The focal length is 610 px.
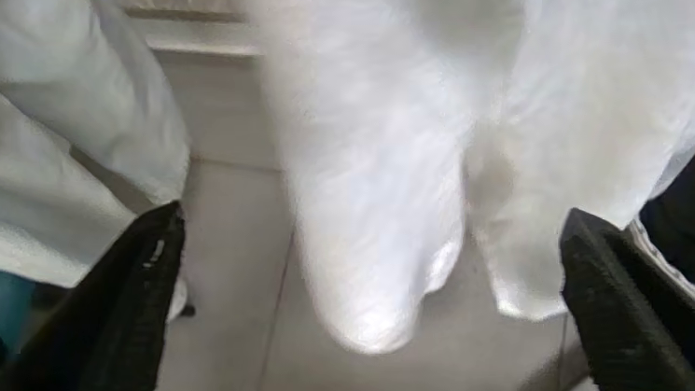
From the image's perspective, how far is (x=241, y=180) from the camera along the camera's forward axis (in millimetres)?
1424

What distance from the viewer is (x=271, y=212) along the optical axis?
1.382m

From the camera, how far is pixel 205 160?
143.8cm

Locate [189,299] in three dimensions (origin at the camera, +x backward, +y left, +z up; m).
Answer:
(-1.315, 0.352, -0.229)

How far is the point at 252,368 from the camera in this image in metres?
1.254

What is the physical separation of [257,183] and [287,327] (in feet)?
1.145

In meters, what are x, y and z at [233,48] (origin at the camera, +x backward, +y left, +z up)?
(-1.494, 0.280, 0.352)

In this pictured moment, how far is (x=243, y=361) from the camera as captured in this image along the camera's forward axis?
1260 millimetres

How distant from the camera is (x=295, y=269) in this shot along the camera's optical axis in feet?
4.316

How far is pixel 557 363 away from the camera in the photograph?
3.801 feet

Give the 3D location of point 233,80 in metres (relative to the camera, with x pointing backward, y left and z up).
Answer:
(-1.501, 0.283, 0.276)

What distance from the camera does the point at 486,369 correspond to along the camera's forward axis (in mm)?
1194

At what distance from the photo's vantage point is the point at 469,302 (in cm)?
124.6
